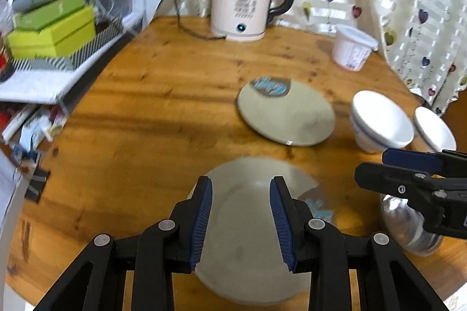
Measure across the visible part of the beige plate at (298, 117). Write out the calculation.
Physical size ≈ 15.0 cm
Edge pixels: (240, 90), (332, 132)
Size in the image = √((332 - 240)² + (132 - 90)²) = 101 px
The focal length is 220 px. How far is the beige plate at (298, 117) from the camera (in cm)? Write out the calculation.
Distance = focal length × physical size / size in the image = 220 × 15.0 / 101 = 32.7 cm
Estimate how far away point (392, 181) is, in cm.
10.7
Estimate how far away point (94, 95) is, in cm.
31.7
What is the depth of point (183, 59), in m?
0.42
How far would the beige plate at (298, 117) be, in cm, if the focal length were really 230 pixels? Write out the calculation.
Distance = focal length × physical size / size in the image = 230 × 15.0 / 101 = 34.2 cm
